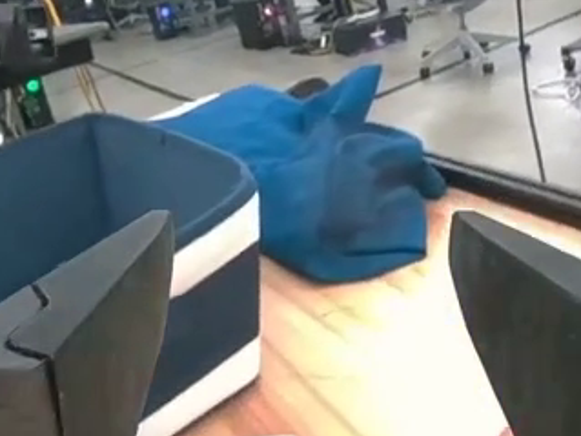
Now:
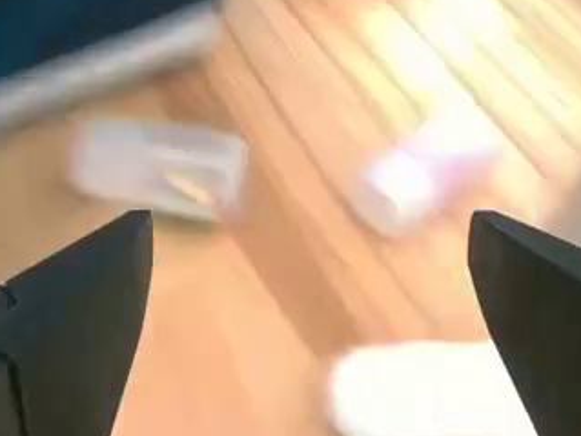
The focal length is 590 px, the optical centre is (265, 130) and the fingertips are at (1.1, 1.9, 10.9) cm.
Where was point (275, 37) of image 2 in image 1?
[311, 345]
